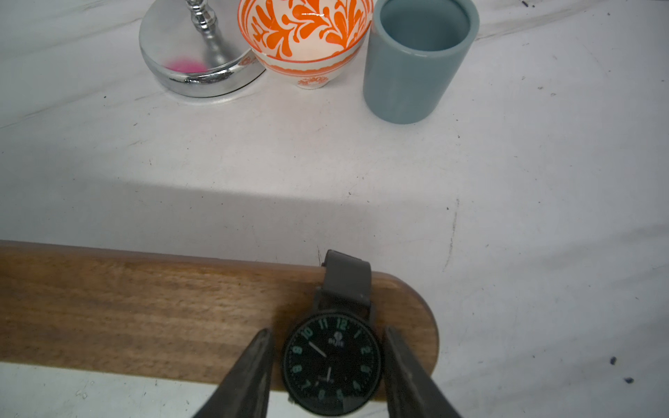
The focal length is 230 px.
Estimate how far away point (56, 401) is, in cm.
16.6
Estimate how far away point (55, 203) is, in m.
0.214
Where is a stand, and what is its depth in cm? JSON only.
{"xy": [162, 308], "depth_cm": 10.4}
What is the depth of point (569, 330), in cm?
17.2
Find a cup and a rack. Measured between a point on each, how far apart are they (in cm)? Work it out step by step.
Cup: at (409, 79), depth: about 17.8 cm
Rack: at (195, 68), depth: about 23.3 cm
Gap across the image: about 19.7 cm
Depth gap = 23.3 - 17.8 = 5.5 cm
Distance = sqrt(gap across the image^2 + depth gap^2) = sqrt(19.7^2 + 5.5^2) = 20.5 cm
